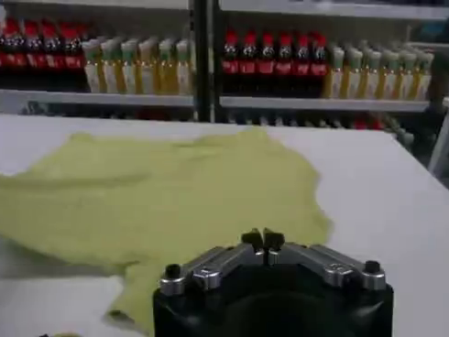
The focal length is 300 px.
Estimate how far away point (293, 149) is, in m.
0.66
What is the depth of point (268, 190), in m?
0.50
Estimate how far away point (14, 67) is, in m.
1.18
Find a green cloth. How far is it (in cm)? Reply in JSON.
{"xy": [122, 205], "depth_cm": 44.5}
